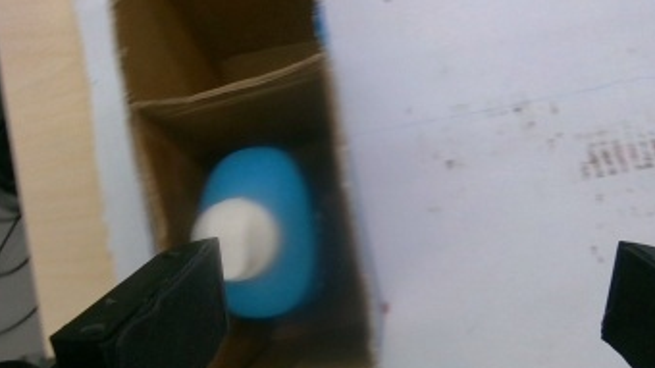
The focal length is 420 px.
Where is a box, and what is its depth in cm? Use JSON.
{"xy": [226, 62], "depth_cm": 36.0}
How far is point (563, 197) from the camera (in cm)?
36.0
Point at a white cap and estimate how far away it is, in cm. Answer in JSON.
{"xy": [237, 222], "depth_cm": 16.0}
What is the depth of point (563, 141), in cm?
36.2
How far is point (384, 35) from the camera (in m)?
0.367
